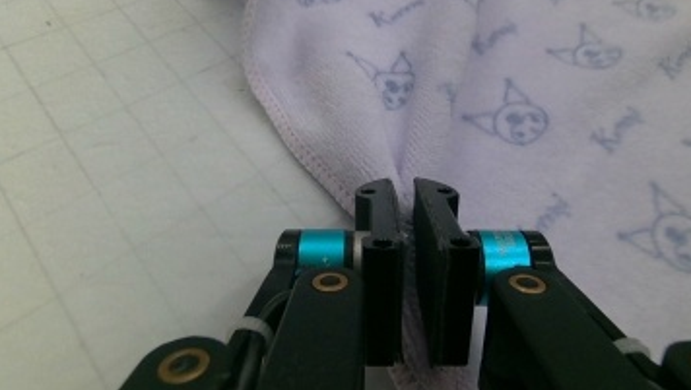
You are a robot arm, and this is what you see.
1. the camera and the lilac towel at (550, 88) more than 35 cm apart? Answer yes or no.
No.
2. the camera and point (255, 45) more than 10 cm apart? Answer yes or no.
Yes.
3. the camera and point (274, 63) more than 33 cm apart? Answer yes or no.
No.
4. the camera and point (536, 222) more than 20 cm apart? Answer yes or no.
No.
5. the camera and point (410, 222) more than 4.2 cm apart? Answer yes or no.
Yes.
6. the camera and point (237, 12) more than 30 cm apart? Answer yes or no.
No.
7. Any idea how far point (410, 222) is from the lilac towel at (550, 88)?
9.5 cm.
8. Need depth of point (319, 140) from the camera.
11.7 cm.
